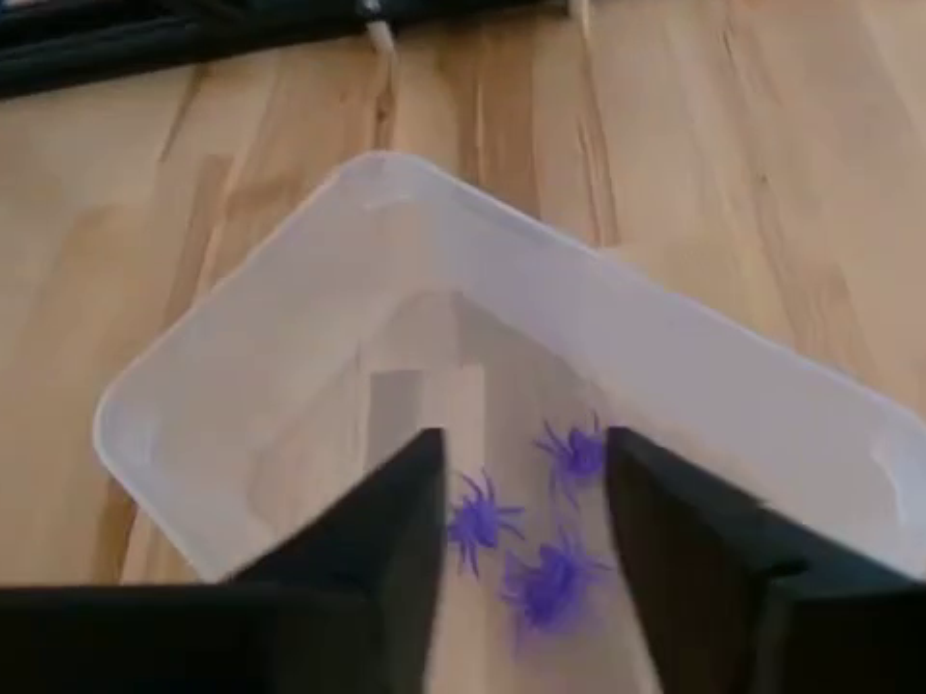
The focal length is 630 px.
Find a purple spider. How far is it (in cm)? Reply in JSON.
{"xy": [483, 519], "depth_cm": 20.4}
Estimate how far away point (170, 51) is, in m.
0.366
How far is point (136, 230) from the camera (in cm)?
30.8
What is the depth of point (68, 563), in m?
0.225
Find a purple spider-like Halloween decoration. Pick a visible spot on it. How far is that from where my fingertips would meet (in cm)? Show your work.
Where the fingertips would meet: pixel (536, 452), depth ~ 10.9 cm
Purple spider-like Halloween decoration: pixel (543, 588), depth ~ 19.0 cm
Forward = object depth - fingertip depth = 19.0 - 10.9 = 8.1 cm
Right of the fingertips ~ 1.0 cm
Down from the fingertips ~ 5.5 cm
Total distance = sqrt(forward**2 + right**2 + down**2) = sqrt(8.1**2 + 1.0**2 + 5.5**2) = 9.8 cm
